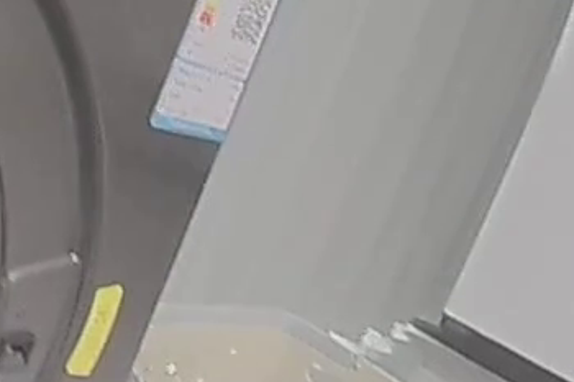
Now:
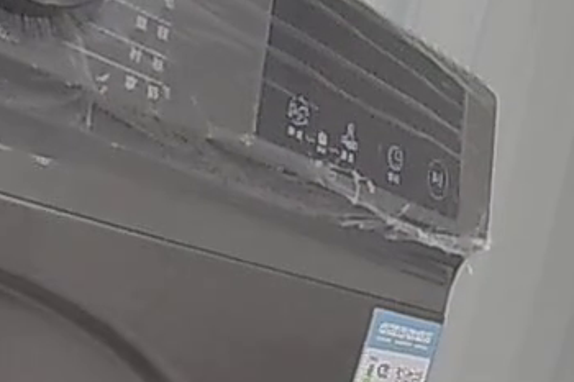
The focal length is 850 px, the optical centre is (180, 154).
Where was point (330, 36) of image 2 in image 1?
out of view
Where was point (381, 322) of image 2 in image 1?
out of view
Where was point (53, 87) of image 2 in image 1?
out of view
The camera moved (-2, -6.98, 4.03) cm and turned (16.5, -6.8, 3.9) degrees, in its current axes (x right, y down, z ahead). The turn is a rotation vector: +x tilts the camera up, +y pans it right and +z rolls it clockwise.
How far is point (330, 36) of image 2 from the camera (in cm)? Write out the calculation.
In image 1: out of view, so can't triangulate
Estimated depth: about 35.6 cm
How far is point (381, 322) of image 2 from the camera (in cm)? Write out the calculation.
In image 1: out of view, so can't triangulate
Estimated depth: about 40.1 cm
